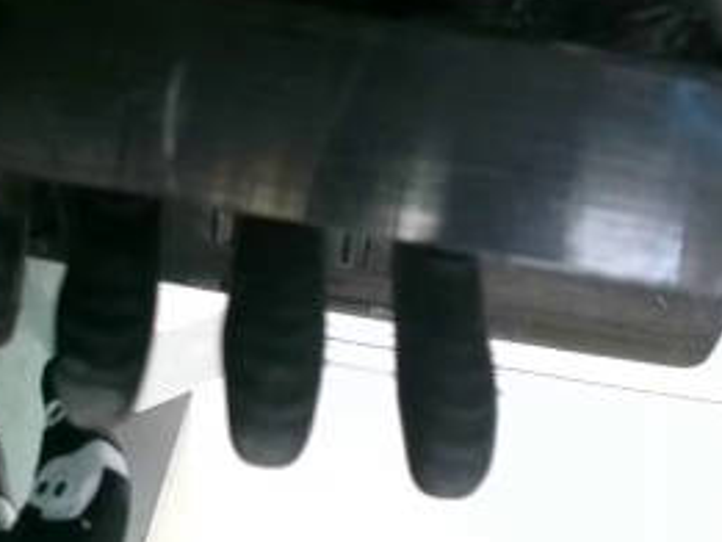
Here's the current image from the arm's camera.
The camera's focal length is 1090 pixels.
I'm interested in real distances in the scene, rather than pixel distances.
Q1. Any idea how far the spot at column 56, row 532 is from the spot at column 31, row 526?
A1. 0.3 inches or so.

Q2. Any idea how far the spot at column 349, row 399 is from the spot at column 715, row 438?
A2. 10.1 inches or so.

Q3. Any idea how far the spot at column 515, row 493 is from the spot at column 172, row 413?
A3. 10.0 inches or so.

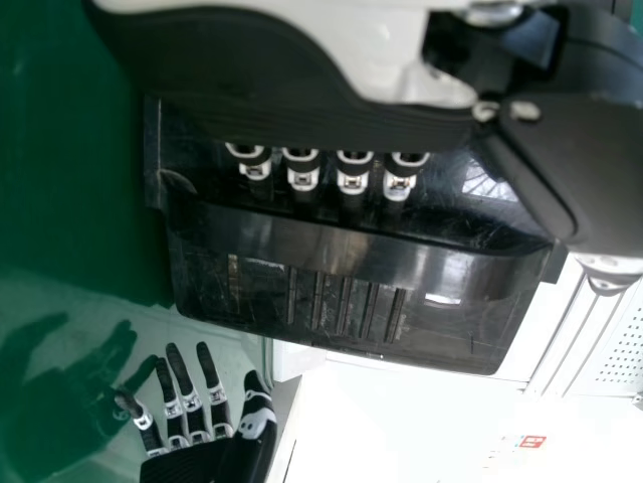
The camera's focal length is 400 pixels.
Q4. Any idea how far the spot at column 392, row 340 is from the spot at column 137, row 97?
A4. 9.1 inches or so.

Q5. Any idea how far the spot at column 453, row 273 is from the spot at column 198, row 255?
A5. 6.5 inches or so.

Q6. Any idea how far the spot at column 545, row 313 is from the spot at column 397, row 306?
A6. 17.4 inches or so.

